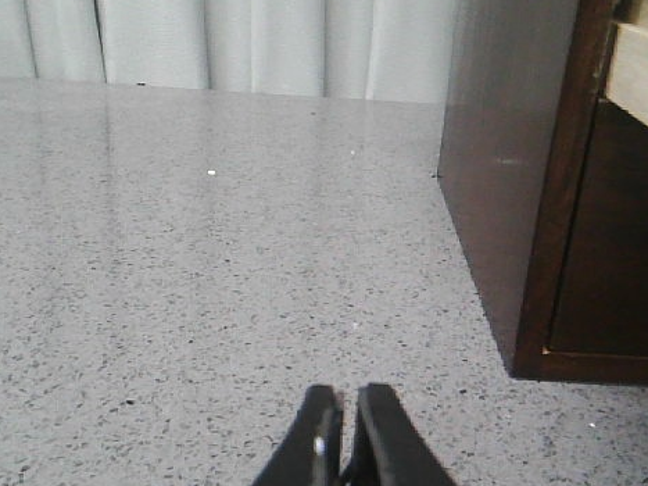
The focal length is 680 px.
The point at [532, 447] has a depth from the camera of 24 cm.
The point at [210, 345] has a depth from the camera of 29 cm.
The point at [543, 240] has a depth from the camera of 25 cm.
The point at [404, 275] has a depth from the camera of 36 cm.
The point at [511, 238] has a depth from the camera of 28 cm.
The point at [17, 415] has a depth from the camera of 25 cm.
